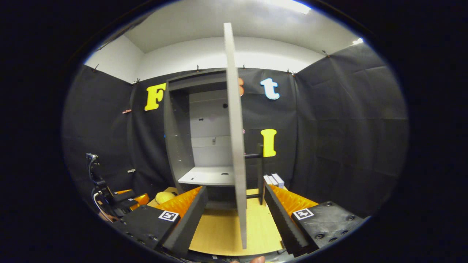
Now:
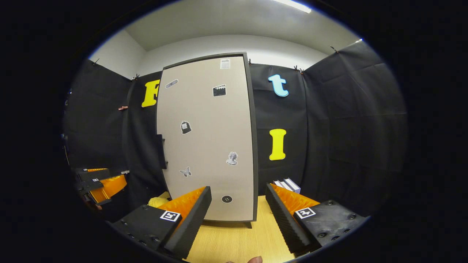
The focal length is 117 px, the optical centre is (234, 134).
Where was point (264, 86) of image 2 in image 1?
[256, 90]
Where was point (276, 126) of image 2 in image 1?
[268, 127]
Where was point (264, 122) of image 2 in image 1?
[256, 123]
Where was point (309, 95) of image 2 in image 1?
[299, 97]
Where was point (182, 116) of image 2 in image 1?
moved
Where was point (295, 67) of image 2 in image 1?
[287, 70]
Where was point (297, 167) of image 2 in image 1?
[287, 163]
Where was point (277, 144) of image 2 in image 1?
[268, 142]
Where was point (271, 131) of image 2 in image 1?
[262, 131]
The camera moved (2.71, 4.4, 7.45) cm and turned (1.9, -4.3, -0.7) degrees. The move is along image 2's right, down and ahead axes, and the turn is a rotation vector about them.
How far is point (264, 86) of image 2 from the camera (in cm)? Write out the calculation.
In image 1: (256, 90)
Lens distortion: too large to triangulate
Depth ≈ 110.1 cm
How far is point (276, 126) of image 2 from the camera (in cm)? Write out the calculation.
In image 1: (268, 127)
Lens distortion: small
With the camera's turn undone = (268, 127) rotated by (-1.9, 4.3, 0.7) degrees = (278, 131)
Disparity in y = 131 - 126 = 5 px, too small to triangulate
Depth ≈ 112.9 cm
